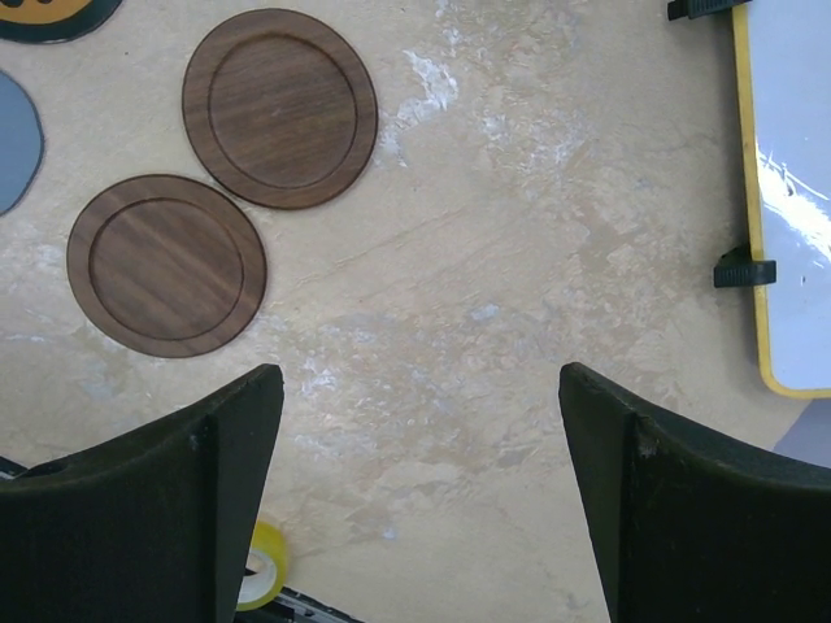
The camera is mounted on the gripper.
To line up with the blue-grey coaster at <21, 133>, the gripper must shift left.
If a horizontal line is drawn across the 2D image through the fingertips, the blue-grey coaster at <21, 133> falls above it.
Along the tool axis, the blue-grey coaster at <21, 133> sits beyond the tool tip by 12.3 centimeters.
